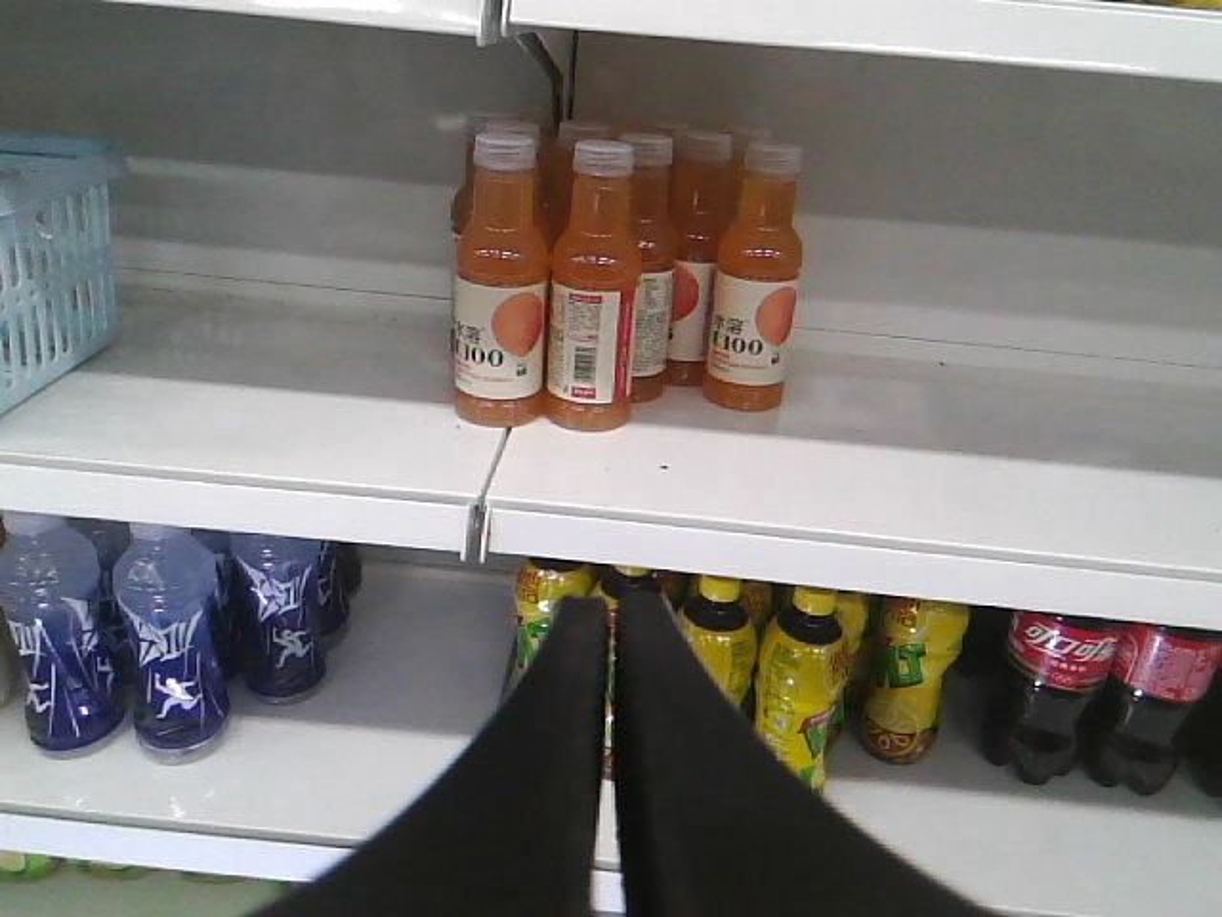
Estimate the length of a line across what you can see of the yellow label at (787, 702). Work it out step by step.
True size ≈ 5.7 cm
Edge pixels: (757, 697), (834, 712)
Size in pixels = sqrt((834 - 757)^2 + (712 - 697)^2) = 78 px
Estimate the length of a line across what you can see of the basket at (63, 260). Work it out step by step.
True size ≈ 18.7 cm
Edge pixels: (63, 138), (63, 375)
Size in pixels = 375 - 138 = 237 px
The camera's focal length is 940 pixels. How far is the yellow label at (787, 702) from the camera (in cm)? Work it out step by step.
Distance = focal length * true size / size in pixels = 940 * 5.7 / 78 = 68.7 cm
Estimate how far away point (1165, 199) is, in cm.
80.6
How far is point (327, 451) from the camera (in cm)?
62.7
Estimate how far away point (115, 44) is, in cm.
81.7
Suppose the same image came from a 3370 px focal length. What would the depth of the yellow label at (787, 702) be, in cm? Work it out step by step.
Distance = focal length * true size / size in pixels = 3370 * 5.7 / 78 = 246.3 cm
